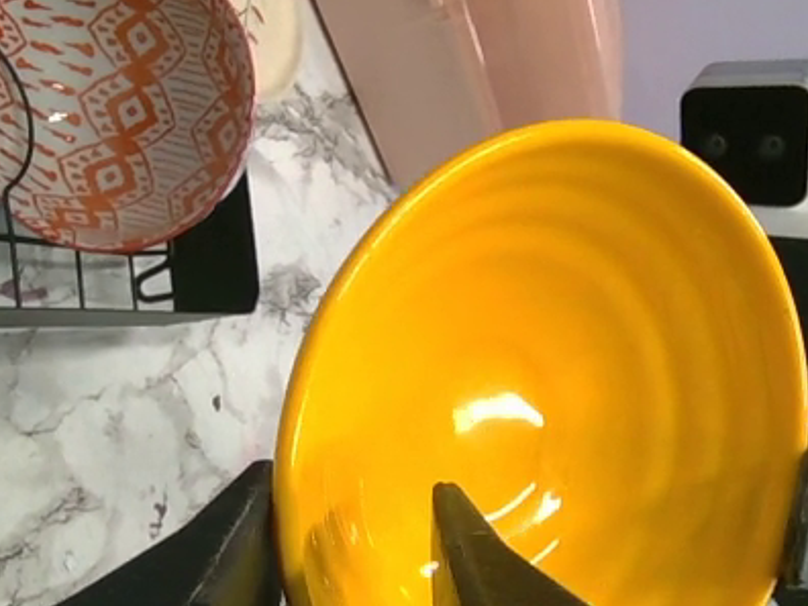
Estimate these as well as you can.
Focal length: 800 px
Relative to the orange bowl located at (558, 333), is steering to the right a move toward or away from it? toward
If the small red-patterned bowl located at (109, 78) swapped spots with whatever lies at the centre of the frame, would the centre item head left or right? left
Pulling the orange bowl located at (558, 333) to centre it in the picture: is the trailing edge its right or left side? right
